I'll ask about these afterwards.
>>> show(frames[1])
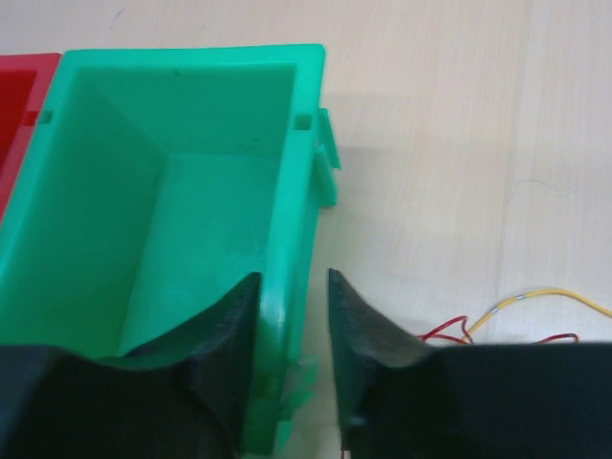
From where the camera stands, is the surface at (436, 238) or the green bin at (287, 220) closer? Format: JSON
{"value": "green bin at (287, 220)"}
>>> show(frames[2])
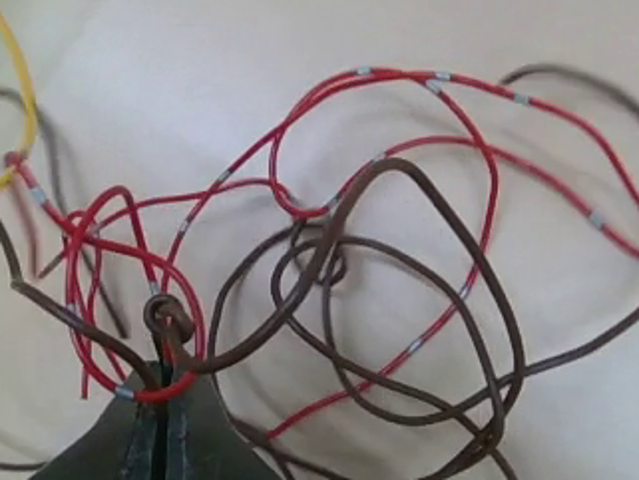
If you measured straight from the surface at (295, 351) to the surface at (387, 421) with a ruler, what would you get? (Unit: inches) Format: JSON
{"value_in": 1.0}
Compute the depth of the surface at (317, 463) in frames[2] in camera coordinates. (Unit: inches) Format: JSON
{"value_in": 7.0}
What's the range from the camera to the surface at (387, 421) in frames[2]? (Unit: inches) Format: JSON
{"value_in": 7.0}
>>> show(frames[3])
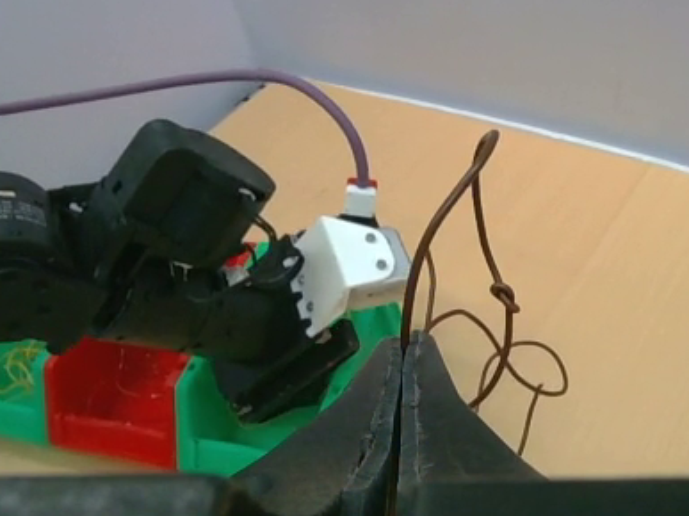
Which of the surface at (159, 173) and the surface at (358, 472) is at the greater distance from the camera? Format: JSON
{"value": "surface at (159, 173)"}
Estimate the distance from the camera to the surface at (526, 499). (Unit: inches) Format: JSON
{"value_in": 1.3}
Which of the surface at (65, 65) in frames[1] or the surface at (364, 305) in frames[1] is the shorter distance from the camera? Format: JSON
{"value": "surface at (364, 305) in frames[1]"}
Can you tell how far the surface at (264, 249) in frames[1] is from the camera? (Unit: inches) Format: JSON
{"value_in": 8.0}
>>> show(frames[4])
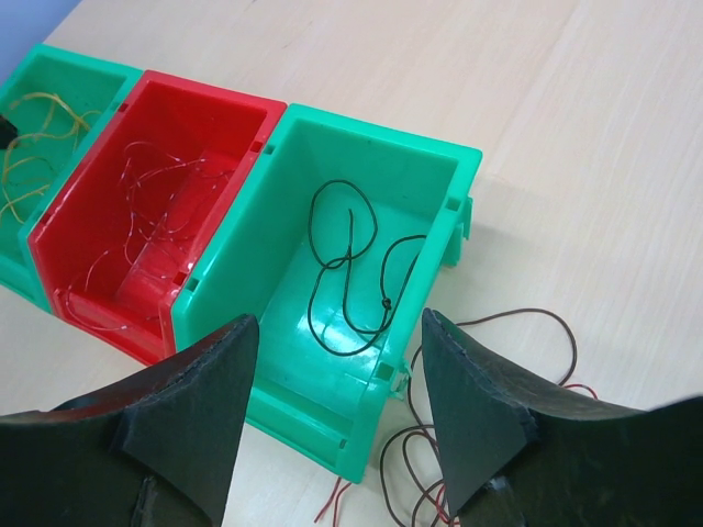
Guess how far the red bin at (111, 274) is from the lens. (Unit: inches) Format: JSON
{"value_in": 12.3}
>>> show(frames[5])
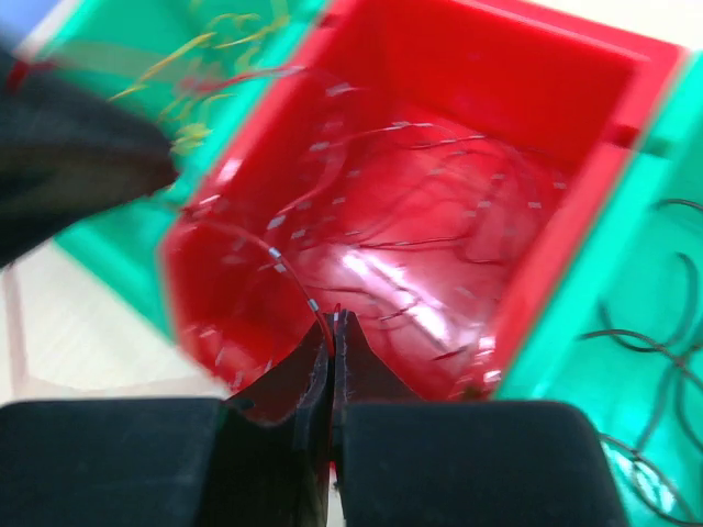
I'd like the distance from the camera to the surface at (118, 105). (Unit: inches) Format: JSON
{"value_in": 3.9}
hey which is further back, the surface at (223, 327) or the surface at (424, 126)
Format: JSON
{"value": "surface at (424, 126)"}
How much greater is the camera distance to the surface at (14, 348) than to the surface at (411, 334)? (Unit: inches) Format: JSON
{"value_in": 2.1}
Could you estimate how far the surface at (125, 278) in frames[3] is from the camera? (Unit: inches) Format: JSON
{"value_in": 14.3}
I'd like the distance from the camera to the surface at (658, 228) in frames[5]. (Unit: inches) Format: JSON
{"value_in": 7.3}
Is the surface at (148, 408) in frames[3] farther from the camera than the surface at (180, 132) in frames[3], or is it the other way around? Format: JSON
{"value": "surface at (148, 408) in frames[3]"}
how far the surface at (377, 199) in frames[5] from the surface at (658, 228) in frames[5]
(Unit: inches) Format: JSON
{"value_in": 5.0}
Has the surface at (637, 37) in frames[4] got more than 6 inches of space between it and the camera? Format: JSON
{"value": true}
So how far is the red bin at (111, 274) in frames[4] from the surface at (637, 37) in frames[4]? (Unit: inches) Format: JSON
{"value_in": 17.0}
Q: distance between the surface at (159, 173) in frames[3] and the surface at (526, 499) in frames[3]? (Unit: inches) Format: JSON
{"value_in": 13.0}
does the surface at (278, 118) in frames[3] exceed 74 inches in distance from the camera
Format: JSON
{"value": false}
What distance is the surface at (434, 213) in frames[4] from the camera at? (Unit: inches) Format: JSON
{"value_in": 11.1}
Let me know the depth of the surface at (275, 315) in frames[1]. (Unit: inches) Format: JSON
{"value_in": 4.5}
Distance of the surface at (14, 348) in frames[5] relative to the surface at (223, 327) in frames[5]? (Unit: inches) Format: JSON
{"value_in": 6.4}
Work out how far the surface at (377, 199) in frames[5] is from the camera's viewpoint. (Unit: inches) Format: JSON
{"value_in": 8.7}
